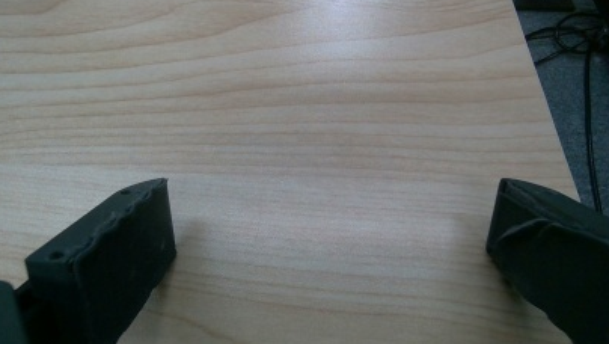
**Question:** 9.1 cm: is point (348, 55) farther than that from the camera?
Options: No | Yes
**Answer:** Yes

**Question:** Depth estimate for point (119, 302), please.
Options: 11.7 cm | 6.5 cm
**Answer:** 6.5 cm

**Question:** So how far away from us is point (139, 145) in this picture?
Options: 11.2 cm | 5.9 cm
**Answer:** 11.2 cm

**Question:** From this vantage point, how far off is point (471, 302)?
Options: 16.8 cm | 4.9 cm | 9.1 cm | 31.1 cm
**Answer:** 9.1 cm

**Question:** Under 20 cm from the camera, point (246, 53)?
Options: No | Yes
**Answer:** Yes

